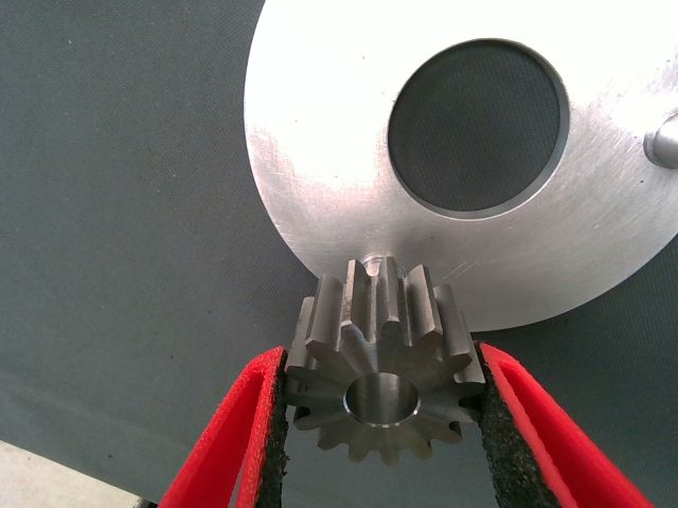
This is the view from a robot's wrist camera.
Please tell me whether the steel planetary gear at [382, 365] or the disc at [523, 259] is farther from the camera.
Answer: It would be the disc.
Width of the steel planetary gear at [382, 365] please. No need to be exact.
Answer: 4 cm, roughly.
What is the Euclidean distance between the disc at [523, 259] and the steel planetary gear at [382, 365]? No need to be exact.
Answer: Best guess: 7 cm.
